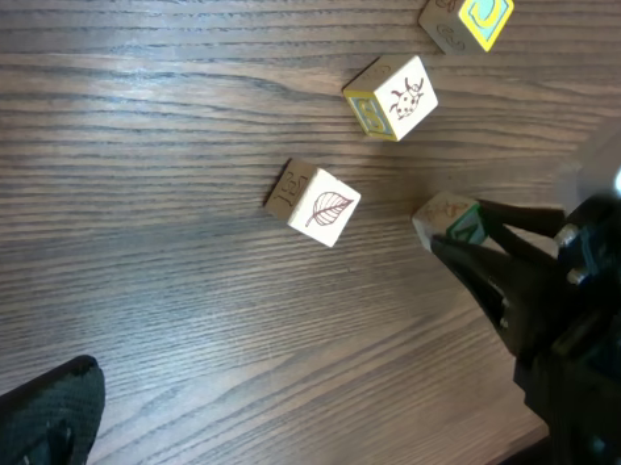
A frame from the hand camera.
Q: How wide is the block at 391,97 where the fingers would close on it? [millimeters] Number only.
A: 40
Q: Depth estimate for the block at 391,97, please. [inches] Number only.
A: 8.0
